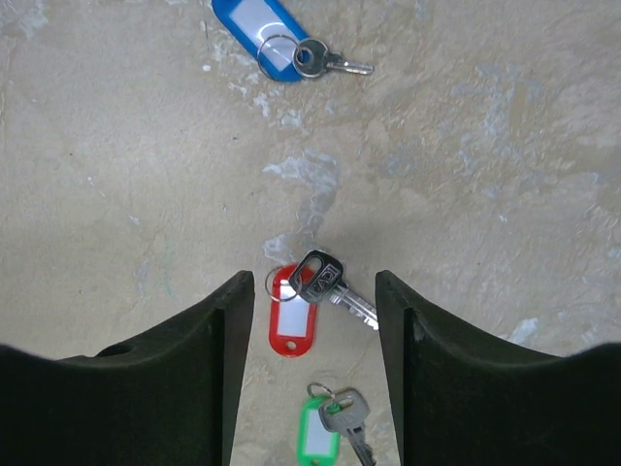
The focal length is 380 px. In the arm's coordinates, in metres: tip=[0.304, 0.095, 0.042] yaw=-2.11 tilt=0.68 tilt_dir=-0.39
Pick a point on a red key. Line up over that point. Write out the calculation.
Red key: at (292, 326)
Where the gripper would land: (321, 258)
Error right in the image ≈ -0.015 m
Error up in the image ≈ -0.036 m
Image right, in the arm's axes = (cos(yaw), sin(yaw)) = (cos(-2.11), sin(-2.11)) = (-0.513, -0.858)
Image up, in the arm's axes = (-sin(yaw), cos(yaw)) = (0.858, -0.513)
Move = error right × image right + error up × image up = -0.015 × (-0.513, -0.858) + (-0.036) × (0.858, -0.513) = (-0.023, 0.031) m
Goal = tip + move = (0.304, 0.095) + (-0.023, 0.031) = (0.281, 0.126) m
Distance to move = √((-0.023)² + 0.031²) = 0.039 m
Lined up to begin with (within 0.02 m)? 0.039 ≥ 0.02, so no
